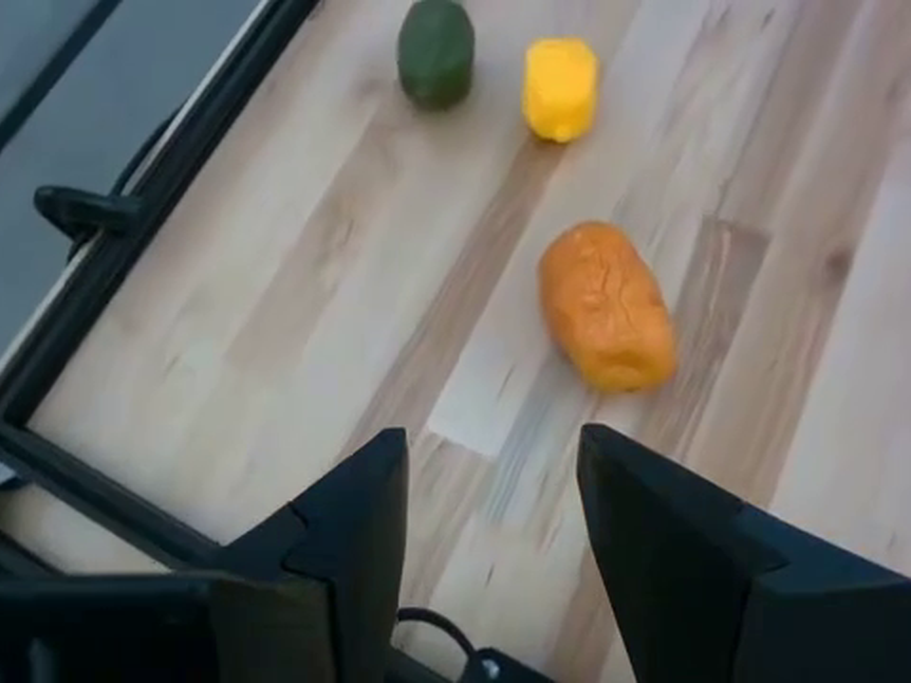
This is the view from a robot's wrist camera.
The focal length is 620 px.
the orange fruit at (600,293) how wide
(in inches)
2.2 inches.
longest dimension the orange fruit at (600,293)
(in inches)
3.5 inches.
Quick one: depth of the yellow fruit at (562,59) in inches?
14.2 inches.
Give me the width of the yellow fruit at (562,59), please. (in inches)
1.6 inches.
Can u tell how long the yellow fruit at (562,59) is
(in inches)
2.4 inches.
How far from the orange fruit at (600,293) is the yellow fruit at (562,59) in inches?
6.2 inches.
